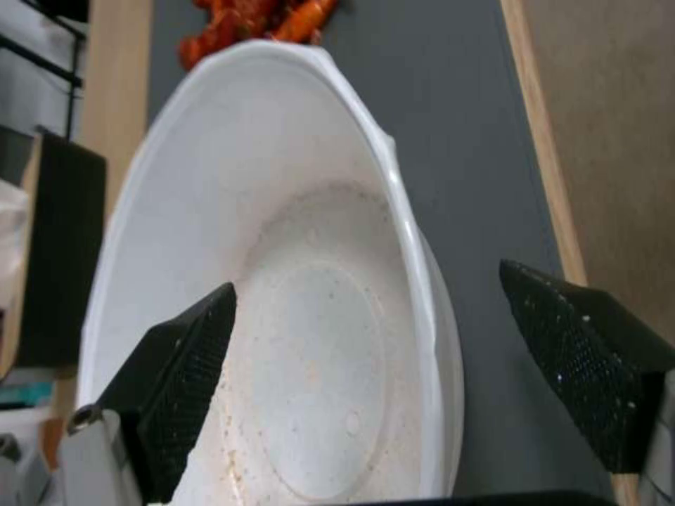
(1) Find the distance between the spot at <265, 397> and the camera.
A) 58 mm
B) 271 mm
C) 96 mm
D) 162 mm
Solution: B
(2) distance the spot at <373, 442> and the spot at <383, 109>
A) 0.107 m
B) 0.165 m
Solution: B
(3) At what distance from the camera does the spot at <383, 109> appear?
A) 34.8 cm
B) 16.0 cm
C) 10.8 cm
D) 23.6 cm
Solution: D
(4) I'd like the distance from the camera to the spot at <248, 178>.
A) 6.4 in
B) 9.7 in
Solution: B
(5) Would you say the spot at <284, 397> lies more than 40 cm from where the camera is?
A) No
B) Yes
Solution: A
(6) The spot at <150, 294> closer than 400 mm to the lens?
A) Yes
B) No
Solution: A
